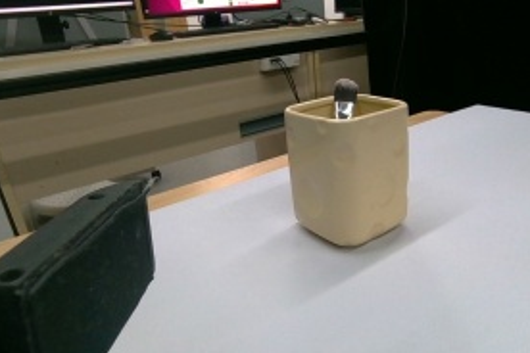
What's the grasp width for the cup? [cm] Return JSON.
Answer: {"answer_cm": 9.8}
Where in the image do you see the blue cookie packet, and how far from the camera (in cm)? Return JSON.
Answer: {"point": null, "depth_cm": null}
